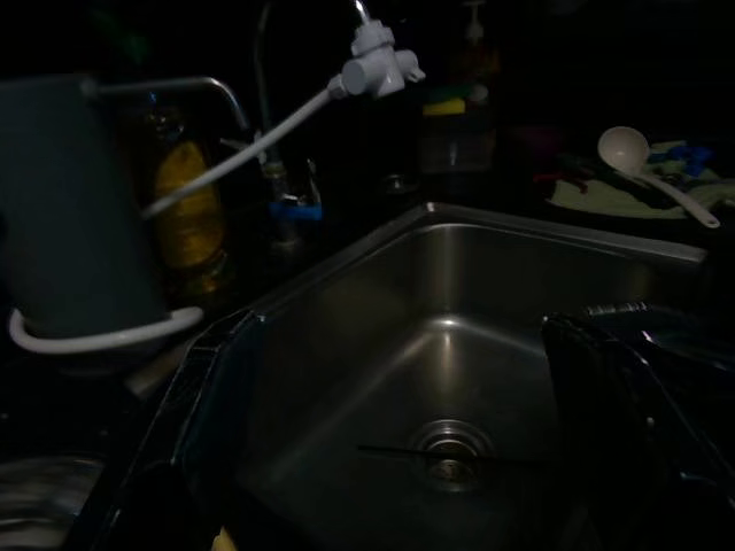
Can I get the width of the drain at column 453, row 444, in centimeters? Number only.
10.0
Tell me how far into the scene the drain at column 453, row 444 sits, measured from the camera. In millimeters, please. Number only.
606
